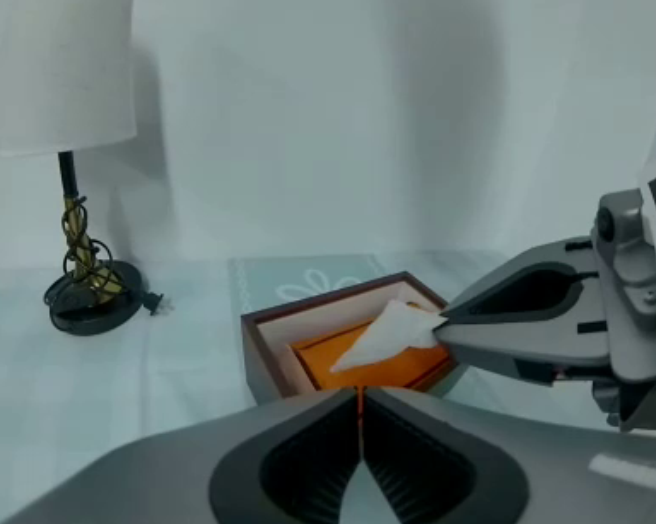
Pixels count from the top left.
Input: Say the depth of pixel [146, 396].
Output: 8.5 inches
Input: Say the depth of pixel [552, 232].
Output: 21.4 inches
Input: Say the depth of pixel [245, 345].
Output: 8.2 inches
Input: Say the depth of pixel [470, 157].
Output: 19.4 inches
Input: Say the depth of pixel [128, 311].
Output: 11.5 inches
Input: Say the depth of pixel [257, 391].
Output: 8.4 inches
